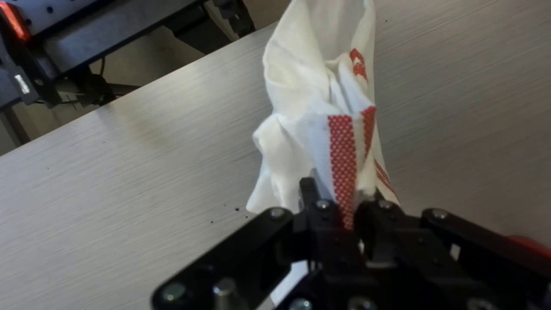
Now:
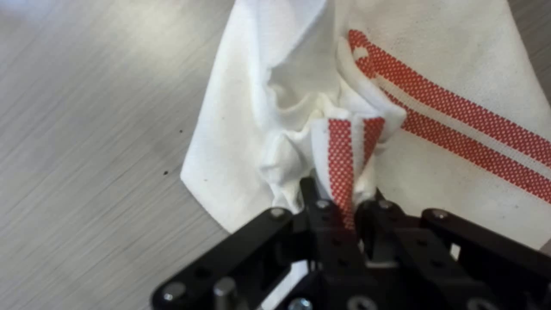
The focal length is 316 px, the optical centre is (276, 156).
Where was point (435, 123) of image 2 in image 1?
hidden
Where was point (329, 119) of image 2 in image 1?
moved
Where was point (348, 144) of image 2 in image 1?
moved
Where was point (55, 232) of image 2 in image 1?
[147, 237]
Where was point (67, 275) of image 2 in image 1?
[145, 260]
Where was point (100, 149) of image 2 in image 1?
[185, 203]
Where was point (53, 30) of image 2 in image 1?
[182, 149]
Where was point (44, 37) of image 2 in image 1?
[177, 151]
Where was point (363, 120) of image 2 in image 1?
moved
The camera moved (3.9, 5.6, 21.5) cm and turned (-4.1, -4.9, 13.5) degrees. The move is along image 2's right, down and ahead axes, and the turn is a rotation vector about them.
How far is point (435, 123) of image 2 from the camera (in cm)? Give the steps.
In image 1: hidden, so can't triangulate
Depth ≈ 16.8 cm
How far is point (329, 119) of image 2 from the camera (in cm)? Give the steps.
In image 1: it moved, so can't triangulate
Depth ≈ 13.6 cm
